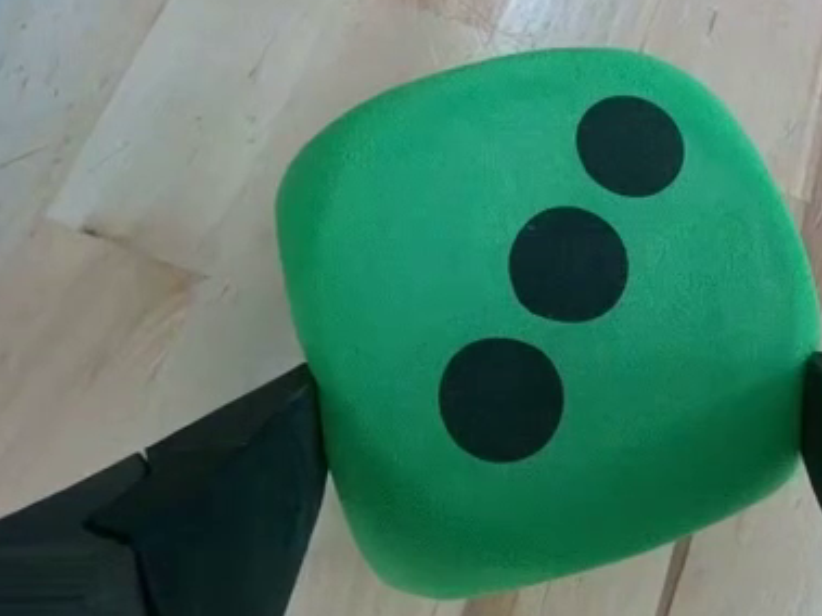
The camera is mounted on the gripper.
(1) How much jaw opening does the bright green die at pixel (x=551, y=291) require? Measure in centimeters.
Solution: From the image, the width of the bright green die at pixel (x=551, y=291) is estimated at 7.4cm.
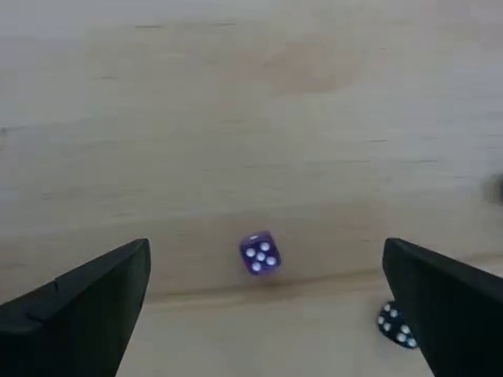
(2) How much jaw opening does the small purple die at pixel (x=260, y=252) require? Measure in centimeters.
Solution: From the image, the width of the small purple die at pixel (x=260, y=252) is estimated at 1.4cm.
